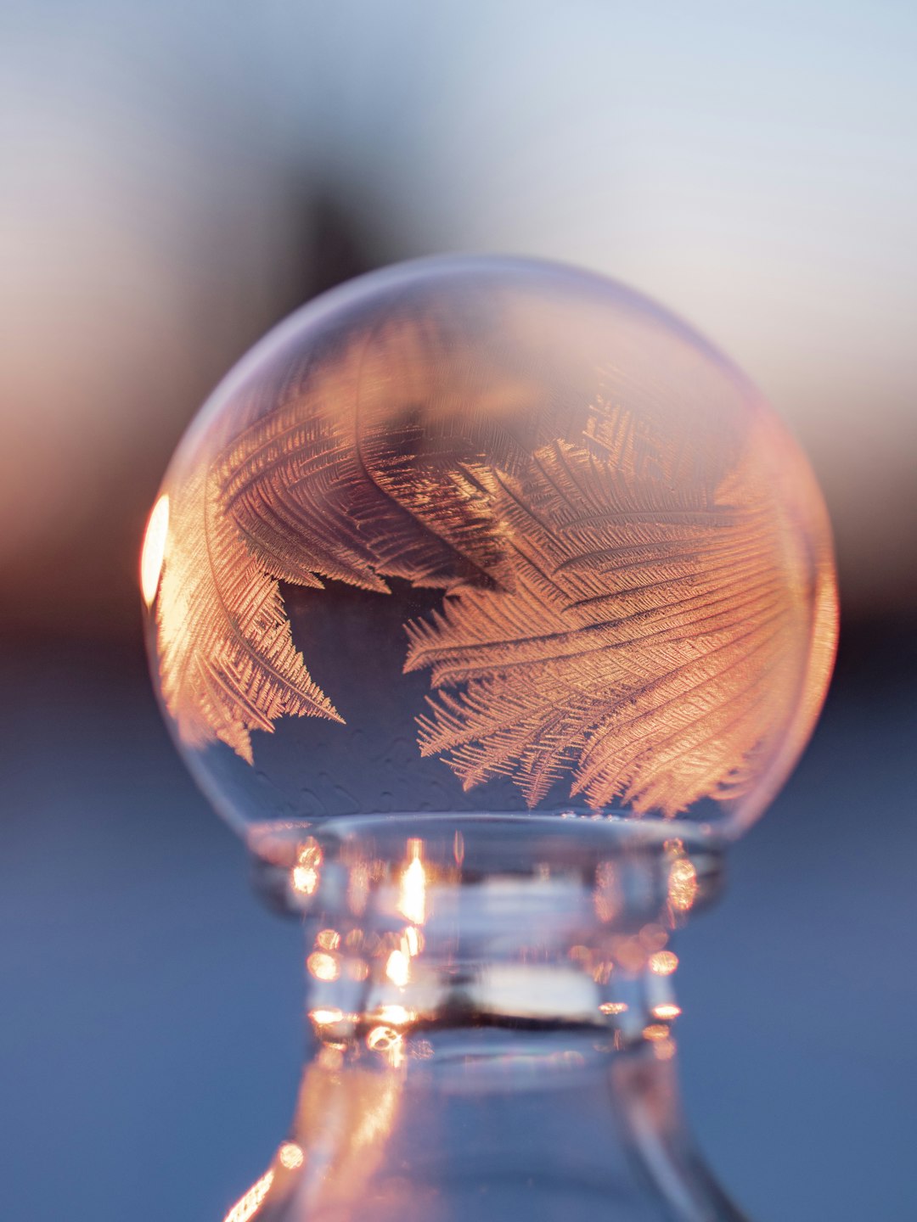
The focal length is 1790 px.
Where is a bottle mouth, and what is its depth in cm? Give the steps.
Position in the image: (493, 855)
Opposite edges: (250, 852), (720, 860)
Span in pixels = sqrt((720 - 250)**2 + (860 - 852)**2) = 470 px
Physical span ~ 2.9 cm
Depth = focal length * physical span / span in pixels = 1790 * 2.9 / 470 = 11.0 cm
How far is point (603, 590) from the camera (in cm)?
10.8
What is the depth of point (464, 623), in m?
0.107
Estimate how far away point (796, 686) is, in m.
0.114
